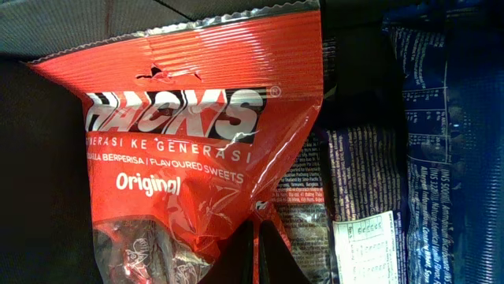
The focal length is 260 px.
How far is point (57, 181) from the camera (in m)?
0.102
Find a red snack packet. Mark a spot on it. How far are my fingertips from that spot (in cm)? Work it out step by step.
Where the fingertips would meet: pixel (251, 233), depth ≈ 9.5 cm
Red snack packet: pixel (198, 91), depth ≈ 9.4 cm
Ahead = object depth - fingertip depth = 9.4 - 9.5 = -0.1 cm
Right of the fingertips ≈ -1.9 cm
Down from the fingertips ≈ -5.2 cm
Total distance = √(ahead² + right² + down²) = √((-0.1)² + (-1.9)² + (-5.2)²) = 5.5 cm
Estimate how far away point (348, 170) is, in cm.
9.6
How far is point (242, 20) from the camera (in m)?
0.075
